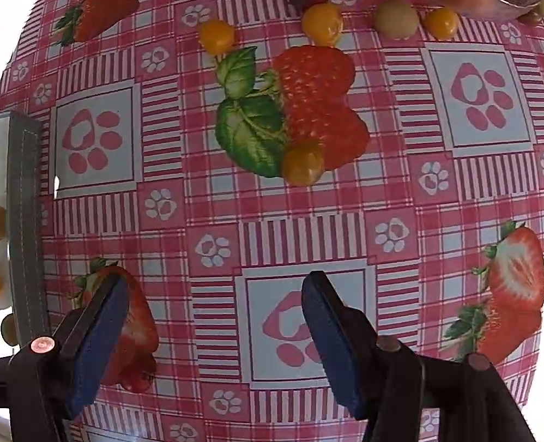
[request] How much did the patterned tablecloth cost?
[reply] Can't tell from the photo.
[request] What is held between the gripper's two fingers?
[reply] Nothing that can be seen.
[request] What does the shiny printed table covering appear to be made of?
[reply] It looks like plastic or vinyl-coated cloth.
[request] Can you tell how far the surface at (217, 192) is from the camera (centimetres)? Leave out the unit.
[reply] 18.2
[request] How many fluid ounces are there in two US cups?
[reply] There are 16 US fluid ounces in two US cups.
[request] What is the depth value of the spot at (23, 203) (centimetres)? Leave out the unit.
[reply] 17.1
[request] what is distance of the surface at (233, 39) to the camera
Use centimetres. Leave out the unit.
[reply] 17.2
